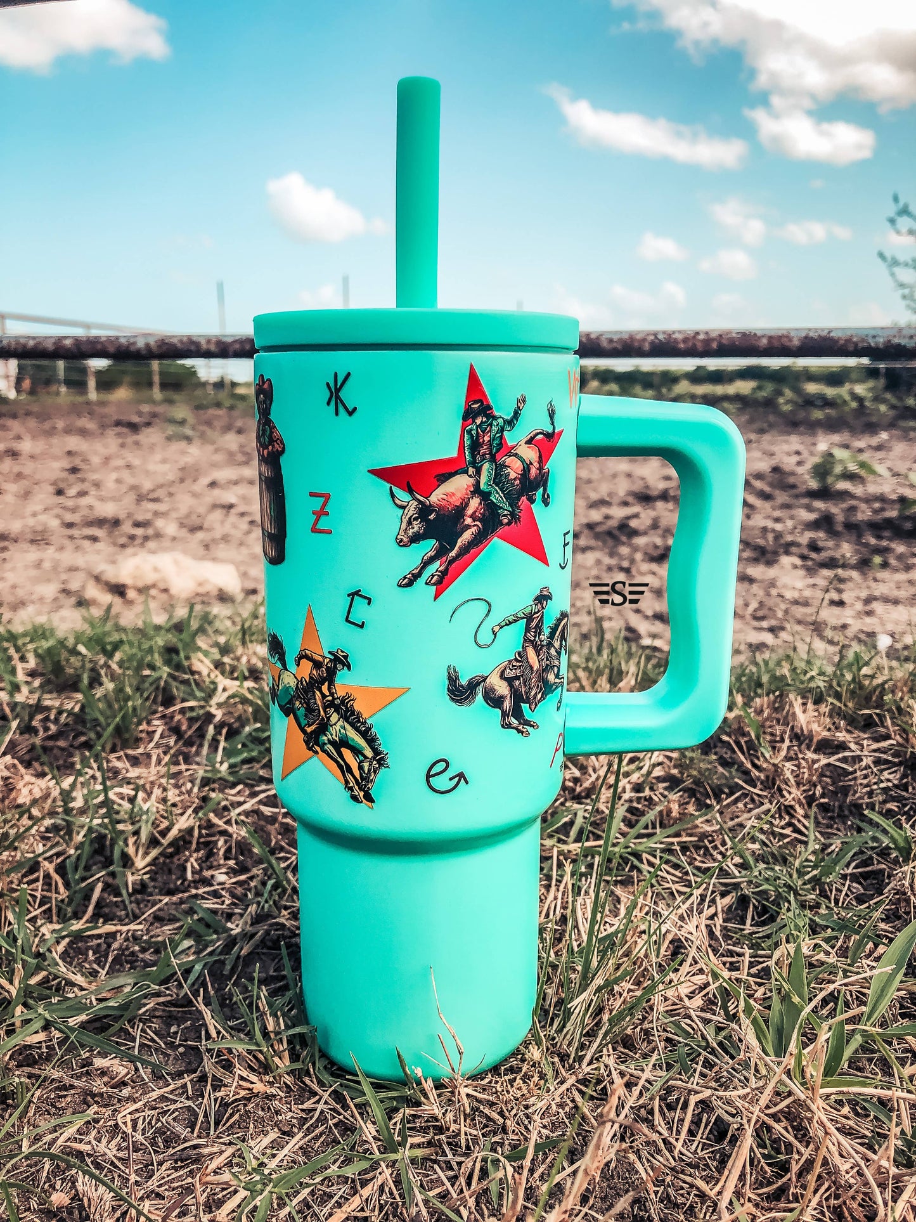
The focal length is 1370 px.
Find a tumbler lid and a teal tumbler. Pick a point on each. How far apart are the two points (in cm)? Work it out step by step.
Tumbler lid: at (413, 329), depth ≈ 39.5 cm
Teal tumbler: at (451, 650), depth ≈ 41.1 cm
Gap across the image ≈ 9.4 cm
Depth gap = 41.1 - 39.5 = 1.6 cm
Distance = √(gap across the image² + depth gap²) = √(9.4² + 1.6²) = 9.5 cm
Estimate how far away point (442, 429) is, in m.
0.400
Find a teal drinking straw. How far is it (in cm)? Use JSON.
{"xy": [416, 192], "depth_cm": 43.5}
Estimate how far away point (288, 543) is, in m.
0.422
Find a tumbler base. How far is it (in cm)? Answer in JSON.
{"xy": [420, 951], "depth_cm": 44.0}
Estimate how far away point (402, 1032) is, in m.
0.448
